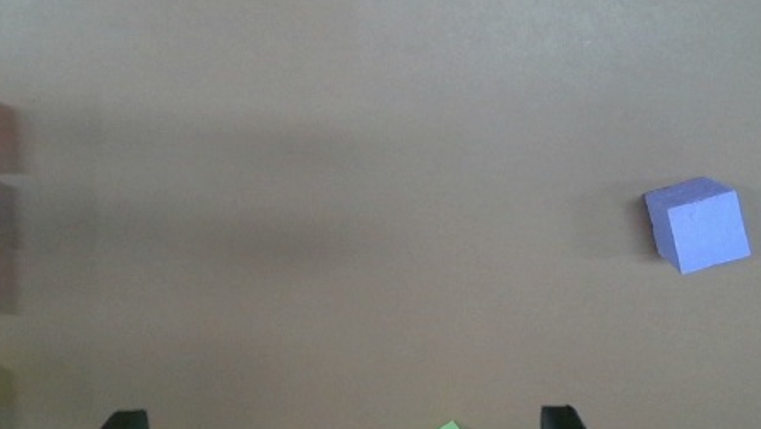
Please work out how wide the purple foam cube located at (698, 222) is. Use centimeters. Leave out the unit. 7.0
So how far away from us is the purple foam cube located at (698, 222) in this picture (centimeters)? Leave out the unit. 54.7
